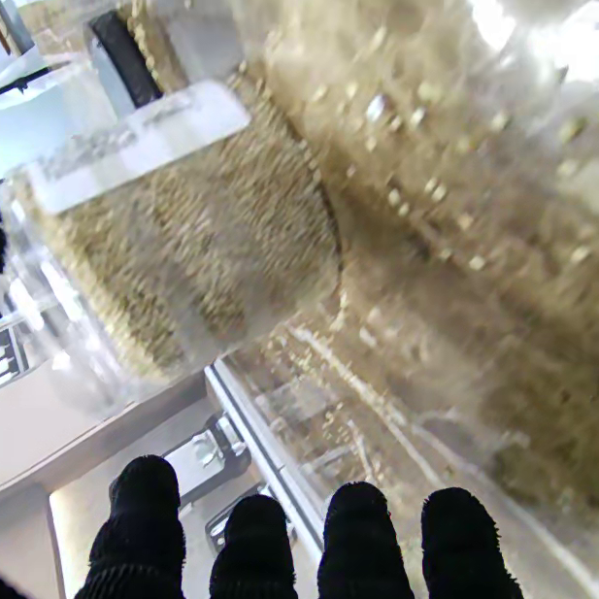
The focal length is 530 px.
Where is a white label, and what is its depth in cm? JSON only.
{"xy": [196, 116], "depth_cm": 14.7}
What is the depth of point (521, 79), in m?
0.07
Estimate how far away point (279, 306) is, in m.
0.16
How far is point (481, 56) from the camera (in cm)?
7.9
